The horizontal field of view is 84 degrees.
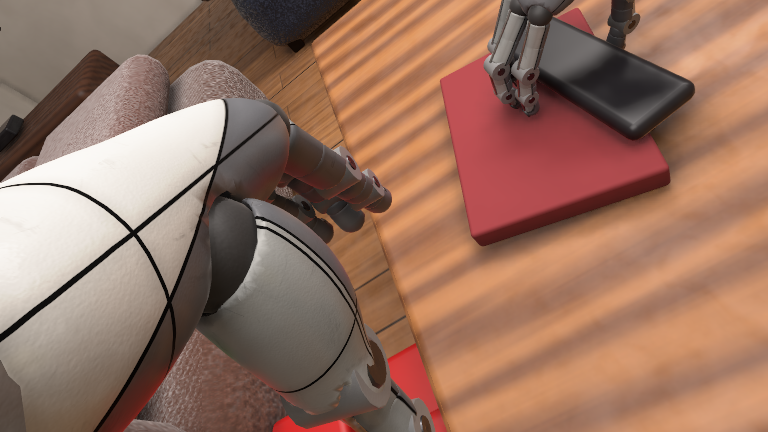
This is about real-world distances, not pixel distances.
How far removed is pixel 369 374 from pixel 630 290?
0.926 ft

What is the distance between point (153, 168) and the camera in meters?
0.07

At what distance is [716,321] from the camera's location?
283 mm

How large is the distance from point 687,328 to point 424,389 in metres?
0.36

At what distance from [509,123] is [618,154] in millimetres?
107

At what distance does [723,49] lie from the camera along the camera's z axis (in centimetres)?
36.5

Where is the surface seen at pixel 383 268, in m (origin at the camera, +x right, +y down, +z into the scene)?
(-0.001, 0.127, 1.040)

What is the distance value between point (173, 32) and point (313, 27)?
71.55 inches

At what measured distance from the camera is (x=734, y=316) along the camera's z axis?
0.917ft

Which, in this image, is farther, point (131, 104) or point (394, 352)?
point (131, 104)

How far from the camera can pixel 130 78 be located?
1207mm

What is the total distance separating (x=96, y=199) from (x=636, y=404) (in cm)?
33.1

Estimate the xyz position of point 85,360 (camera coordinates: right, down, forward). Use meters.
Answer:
(-0.037, 0.018, 0.054)

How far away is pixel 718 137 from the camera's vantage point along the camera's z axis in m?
0.34

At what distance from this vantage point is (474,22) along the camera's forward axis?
56.1 cm

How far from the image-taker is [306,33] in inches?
70.21

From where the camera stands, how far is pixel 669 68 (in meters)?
0.38

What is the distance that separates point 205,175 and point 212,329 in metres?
0.03

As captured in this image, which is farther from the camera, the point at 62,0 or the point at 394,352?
the point at 62,0

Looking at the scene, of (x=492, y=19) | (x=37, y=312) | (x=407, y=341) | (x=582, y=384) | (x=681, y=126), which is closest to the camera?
(x=37, y=312)

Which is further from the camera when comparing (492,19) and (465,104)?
(492,19)

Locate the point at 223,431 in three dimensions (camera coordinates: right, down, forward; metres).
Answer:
(-0.241, 0.324, 0.648)

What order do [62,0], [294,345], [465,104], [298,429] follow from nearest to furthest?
[294,345] → [465,104] → [298,429] → [62,0]
